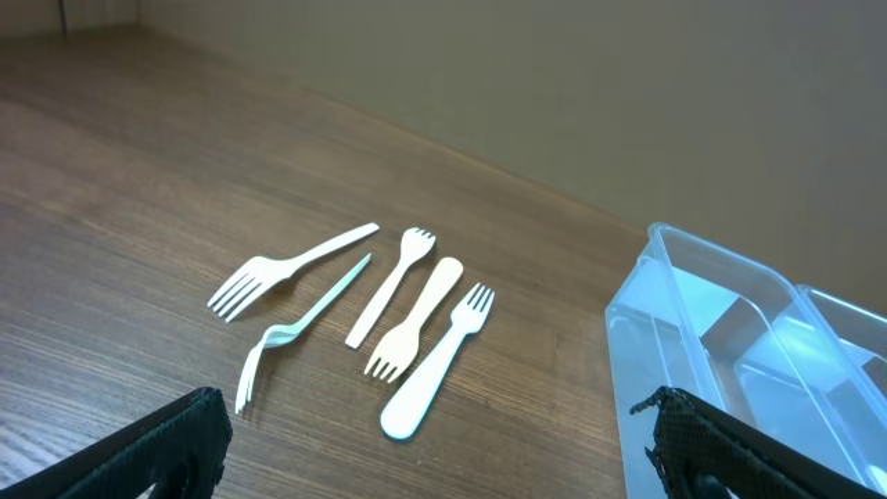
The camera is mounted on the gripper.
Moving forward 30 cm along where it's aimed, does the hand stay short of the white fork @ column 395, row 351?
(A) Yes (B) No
(B) No
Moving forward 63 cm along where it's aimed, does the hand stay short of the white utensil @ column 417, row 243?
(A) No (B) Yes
(A) No
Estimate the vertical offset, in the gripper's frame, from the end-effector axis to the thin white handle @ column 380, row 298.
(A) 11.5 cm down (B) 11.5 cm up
(A) 11.5 cm down
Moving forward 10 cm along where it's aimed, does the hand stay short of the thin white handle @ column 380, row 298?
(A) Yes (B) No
(A) Yes
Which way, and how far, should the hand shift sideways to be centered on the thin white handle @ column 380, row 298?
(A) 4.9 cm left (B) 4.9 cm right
(A) 4.9 cm left
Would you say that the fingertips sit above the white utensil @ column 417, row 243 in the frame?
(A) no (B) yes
(A) no
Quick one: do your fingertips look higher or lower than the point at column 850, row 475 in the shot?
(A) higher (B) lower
(A) higher
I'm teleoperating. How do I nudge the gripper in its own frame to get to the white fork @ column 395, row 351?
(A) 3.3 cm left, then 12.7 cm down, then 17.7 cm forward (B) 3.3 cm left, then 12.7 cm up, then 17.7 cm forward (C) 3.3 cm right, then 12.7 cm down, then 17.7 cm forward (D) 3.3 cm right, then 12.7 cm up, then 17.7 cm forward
(A) 3.3 cm left, then 12.7 cm down, then 17.7 cm forward
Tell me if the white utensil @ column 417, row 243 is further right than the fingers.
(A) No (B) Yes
(A) No
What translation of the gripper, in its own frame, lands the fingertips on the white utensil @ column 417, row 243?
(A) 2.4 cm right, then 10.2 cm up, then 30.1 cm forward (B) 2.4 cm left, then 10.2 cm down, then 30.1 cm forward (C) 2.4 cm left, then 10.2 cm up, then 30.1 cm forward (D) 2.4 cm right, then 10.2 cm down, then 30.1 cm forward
(B) 2.4 cm left, then 10.2 cm down, then 30.1 cm forward
